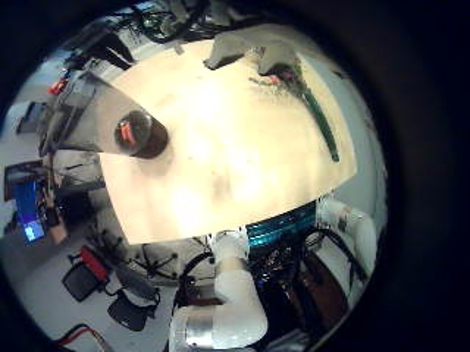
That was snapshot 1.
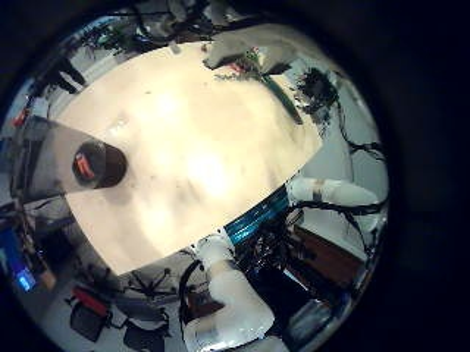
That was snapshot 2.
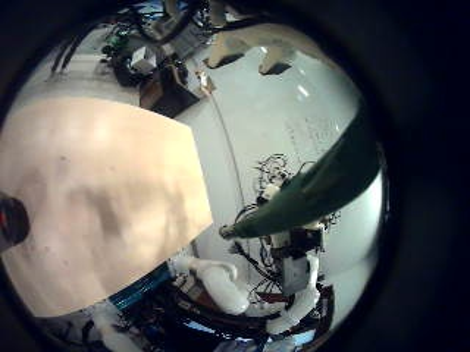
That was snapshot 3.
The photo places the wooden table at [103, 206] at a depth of 29.6 cm.
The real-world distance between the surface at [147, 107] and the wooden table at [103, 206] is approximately 141.5 cm.
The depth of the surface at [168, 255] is 46.4 cm.
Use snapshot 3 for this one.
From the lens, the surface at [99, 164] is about 29.3 cm away.
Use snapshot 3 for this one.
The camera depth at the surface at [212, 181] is 126.8 cm.
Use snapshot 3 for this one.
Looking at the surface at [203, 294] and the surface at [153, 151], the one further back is the surface at [203, 294].
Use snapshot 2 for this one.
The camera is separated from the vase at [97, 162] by 16.5 cm.
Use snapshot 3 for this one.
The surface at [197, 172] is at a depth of 76.7 cm.
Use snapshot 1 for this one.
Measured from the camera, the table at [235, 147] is 26.8 cm away.
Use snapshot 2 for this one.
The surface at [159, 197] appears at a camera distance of 29.7 cm.
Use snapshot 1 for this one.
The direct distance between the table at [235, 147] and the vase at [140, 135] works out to 23.5 cm.
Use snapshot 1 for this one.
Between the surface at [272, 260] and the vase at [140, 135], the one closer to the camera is the vase at [140, 135].
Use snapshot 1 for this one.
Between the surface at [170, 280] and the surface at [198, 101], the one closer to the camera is the surface at [198, 101].
